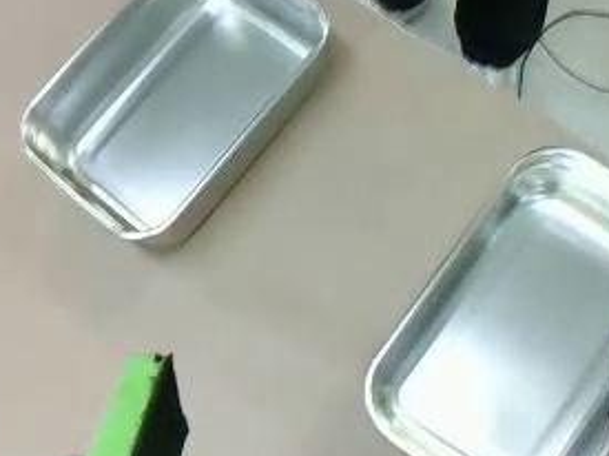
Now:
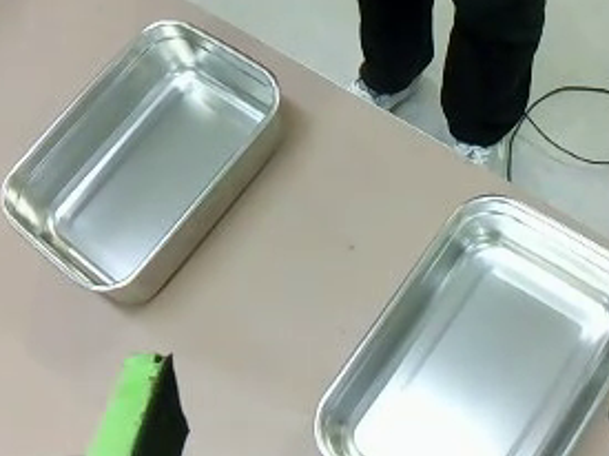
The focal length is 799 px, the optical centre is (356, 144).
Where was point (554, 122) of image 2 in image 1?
[566, 47]
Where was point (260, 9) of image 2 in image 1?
out of view
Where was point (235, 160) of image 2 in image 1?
[280, 98]
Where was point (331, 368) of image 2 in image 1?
[375, 322]
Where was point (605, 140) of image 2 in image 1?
out of view
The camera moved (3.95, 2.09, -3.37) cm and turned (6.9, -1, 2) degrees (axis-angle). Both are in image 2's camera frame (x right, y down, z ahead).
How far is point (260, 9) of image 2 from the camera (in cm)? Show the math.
Same point in image 1: out of view, so can't triangulate
Depth: about 178.9 cm
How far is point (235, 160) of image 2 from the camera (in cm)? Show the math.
Same point in image 1: (280, 98)
Lens distortion: small
With the camera's turn undone = (280, 98) rotated by (-6.9, 1, -2) degrees = (294, 197)
Parallax in x = 294 - 235 = 59 px
Pixels from centre = 294 - 356 = -62 px
Depth = (focal length * move right - pixels from centre * move ahead) / parallax = (799 * 3.95 - (-62) * (-3.37)) / 59 = (3156.05 - 208.94) / 59 = 2947.11 / 59 = 50.0 cm
